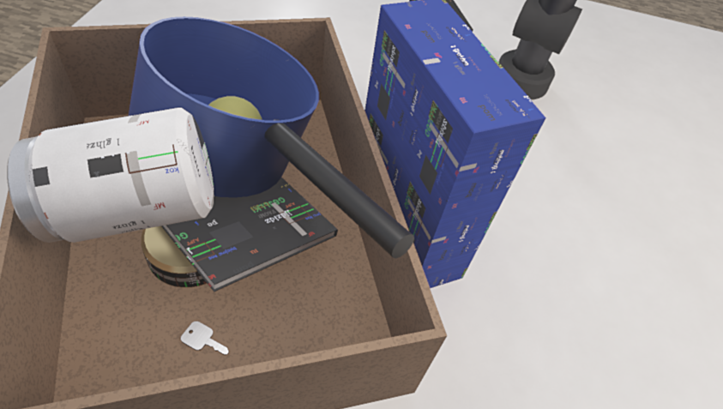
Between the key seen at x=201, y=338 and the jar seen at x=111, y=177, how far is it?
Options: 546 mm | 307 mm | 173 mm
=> 173 mm
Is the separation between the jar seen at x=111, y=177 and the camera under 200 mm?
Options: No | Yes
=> No
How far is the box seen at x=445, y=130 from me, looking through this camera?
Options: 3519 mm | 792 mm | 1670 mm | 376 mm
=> 376 mm
